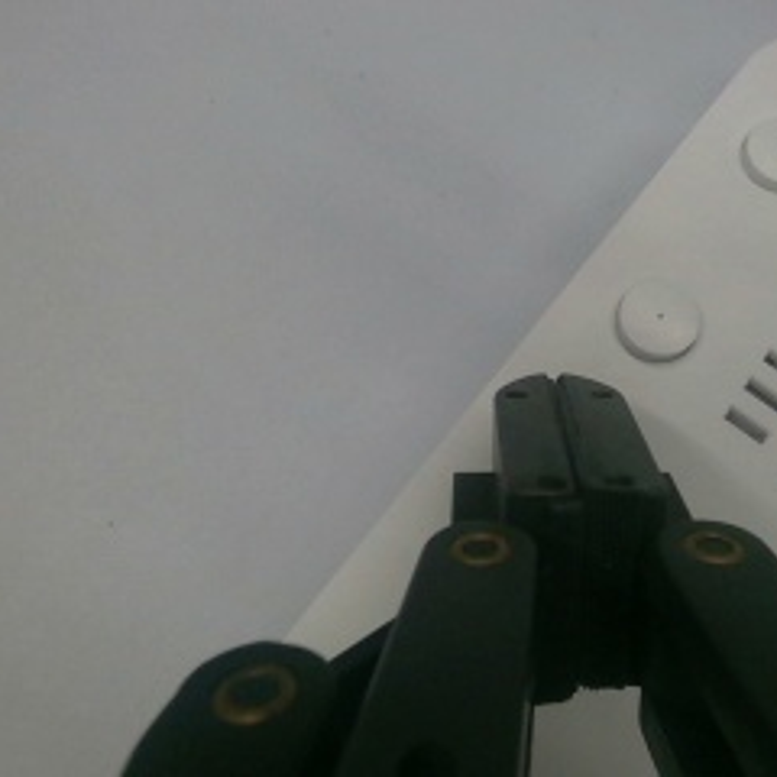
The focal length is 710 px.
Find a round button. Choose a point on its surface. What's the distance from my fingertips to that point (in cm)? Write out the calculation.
Where the fingertips would meet: pixel (530, 429), depth: about 11.2 cm
Round button: pixel (658, 322), depth: about 11.8 cm
Forward = object depth - fingertip depth = 11.8 - 11.2 = 0.6 cm
Right of the fingertips: about 2.2 cm
Down from the fingertips: about -1.8 cm
Total distance = sqrt(forward^2 + right^2 + down^2) = sqrt(0.6^2 + 2.2^2 + (-1.8)^2) = 2.9 cm
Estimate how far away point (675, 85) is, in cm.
16.9
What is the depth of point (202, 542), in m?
0.139
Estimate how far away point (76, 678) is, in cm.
13.2
